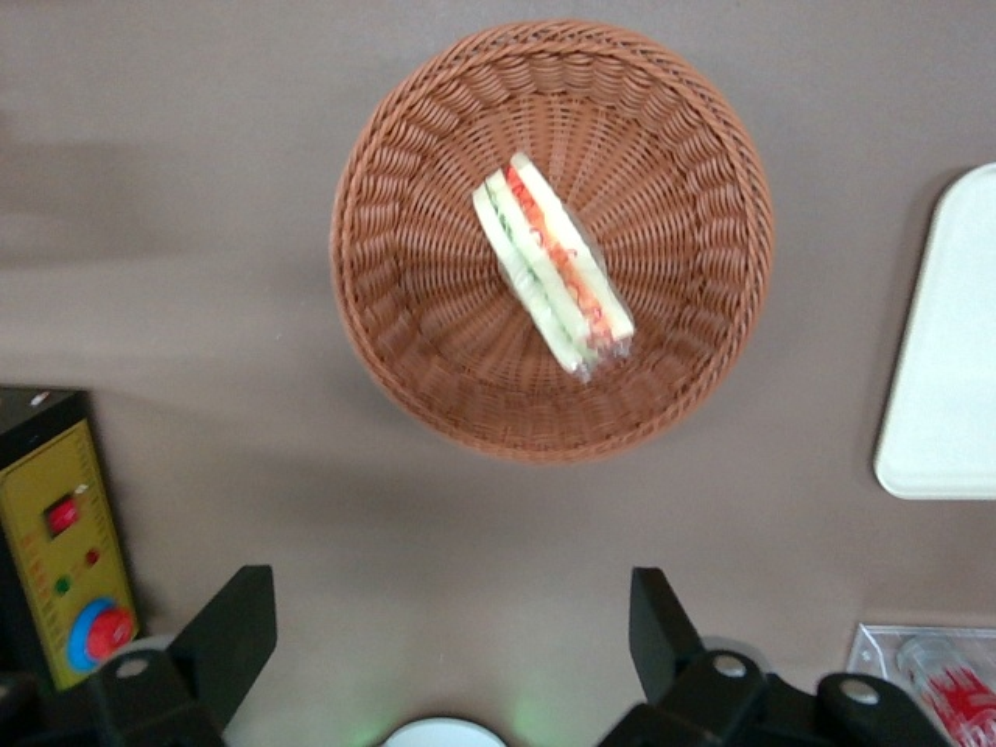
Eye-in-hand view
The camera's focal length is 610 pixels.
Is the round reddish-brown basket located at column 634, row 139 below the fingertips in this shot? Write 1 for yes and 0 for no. 0.
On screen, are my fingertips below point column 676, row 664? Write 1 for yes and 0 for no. 0.
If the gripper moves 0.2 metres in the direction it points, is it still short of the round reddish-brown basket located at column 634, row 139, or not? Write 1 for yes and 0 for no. 1
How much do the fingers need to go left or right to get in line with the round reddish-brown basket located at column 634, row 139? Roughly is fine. Probably 4 inches right.
